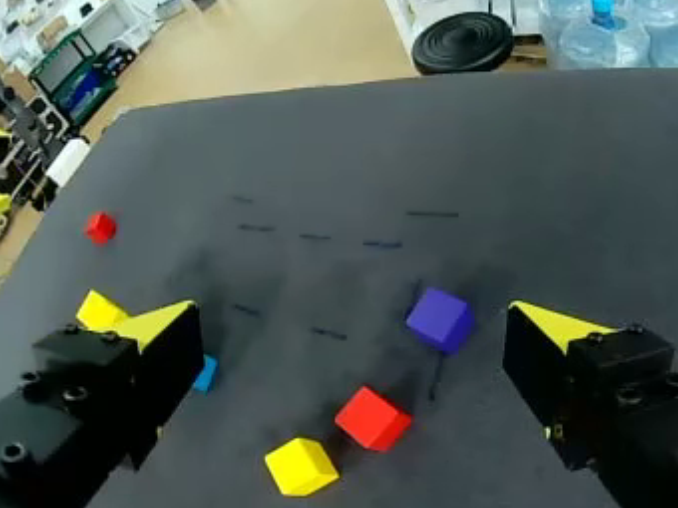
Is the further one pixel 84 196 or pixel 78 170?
pixel 78 170

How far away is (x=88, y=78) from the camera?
336.1cm

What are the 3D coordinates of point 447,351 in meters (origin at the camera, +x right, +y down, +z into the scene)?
(0.071, 0.068, 0.273)

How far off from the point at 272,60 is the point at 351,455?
96.26 inches

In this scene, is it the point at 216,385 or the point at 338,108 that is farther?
the point at 338,108

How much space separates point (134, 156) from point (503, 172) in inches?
23.15

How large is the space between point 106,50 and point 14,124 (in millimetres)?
2119

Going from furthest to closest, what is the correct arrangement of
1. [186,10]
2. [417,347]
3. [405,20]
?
[186,10]
[405,20]
[417,347]

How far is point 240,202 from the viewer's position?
1.496ft

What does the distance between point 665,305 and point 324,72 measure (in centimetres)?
204.7

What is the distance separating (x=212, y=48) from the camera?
9.428 feet

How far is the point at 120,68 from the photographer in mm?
3686

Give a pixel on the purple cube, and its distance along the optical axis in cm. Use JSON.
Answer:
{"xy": [437, 317], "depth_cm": 26.0}

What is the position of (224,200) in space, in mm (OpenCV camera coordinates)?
(-132, -58, 470)

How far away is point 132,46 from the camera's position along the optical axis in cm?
378.9

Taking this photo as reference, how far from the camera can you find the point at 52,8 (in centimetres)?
300.0

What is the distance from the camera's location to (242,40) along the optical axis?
2685 mm

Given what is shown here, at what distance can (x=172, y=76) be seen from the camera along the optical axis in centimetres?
291.7
